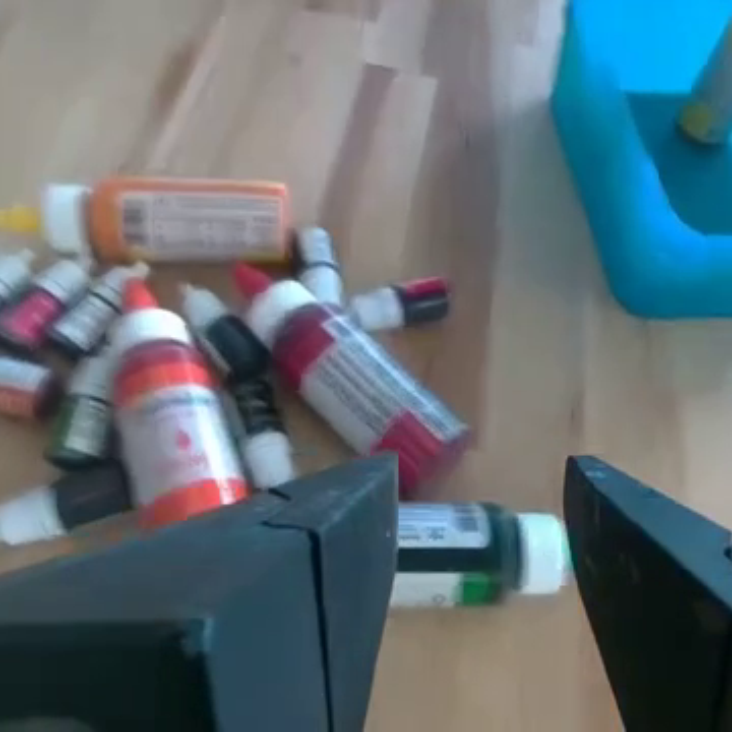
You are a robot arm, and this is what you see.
Aligning the fingers with the green-labelled bottle, as seen in the wrist camera, takes a vertical move of 0.073 m down.
The along-axis distance from the fingertips to the green-labelled bottle works out to 0.083 m.
